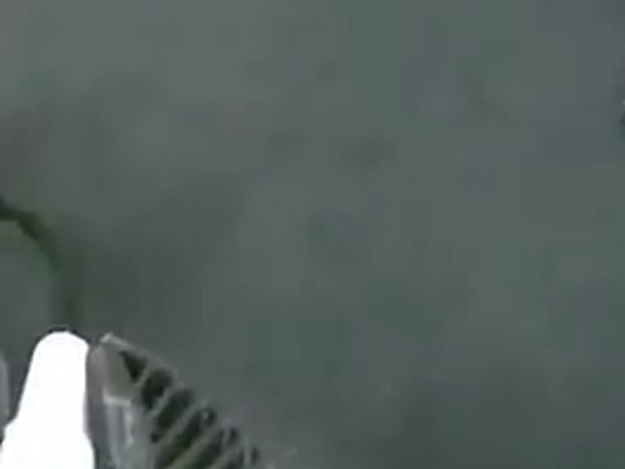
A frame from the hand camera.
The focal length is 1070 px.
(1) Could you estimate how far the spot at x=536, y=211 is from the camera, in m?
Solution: 0.29 m
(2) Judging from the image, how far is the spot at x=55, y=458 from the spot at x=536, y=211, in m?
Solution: 0.19 m
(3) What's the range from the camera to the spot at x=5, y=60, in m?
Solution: 0.25 m
